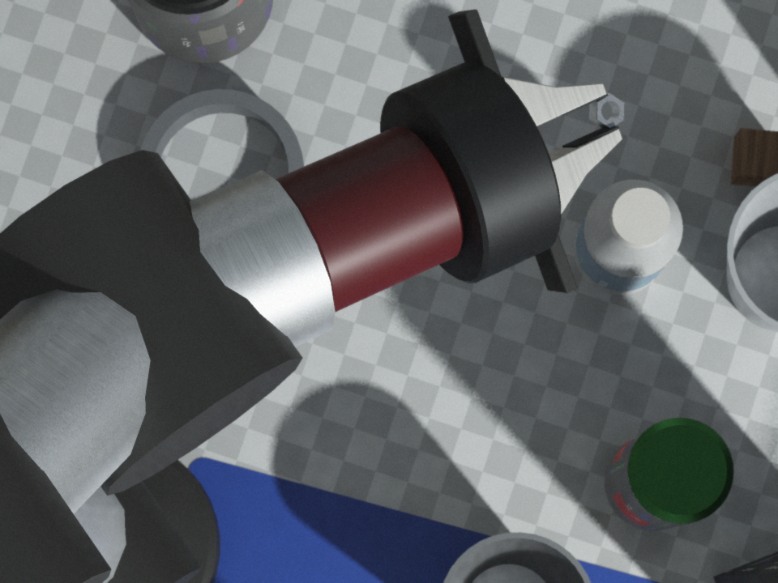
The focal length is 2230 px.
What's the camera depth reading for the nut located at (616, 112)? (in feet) 3.1
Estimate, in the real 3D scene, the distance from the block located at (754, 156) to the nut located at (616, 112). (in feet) 1.1
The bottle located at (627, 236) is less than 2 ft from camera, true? No.
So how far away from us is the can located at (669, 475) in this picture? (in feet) 3.6
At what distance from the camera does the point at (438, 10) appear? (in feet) 4.2
